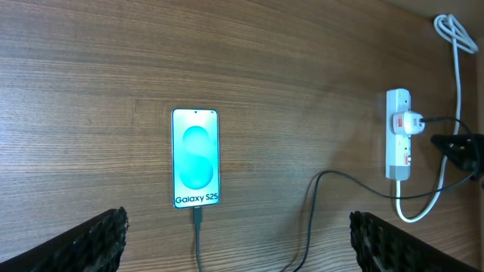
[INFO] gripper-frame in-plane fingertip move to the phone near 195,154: Left 0.070 m / down 0.114 m.
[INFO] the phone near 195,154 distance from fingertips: 0.281 m.
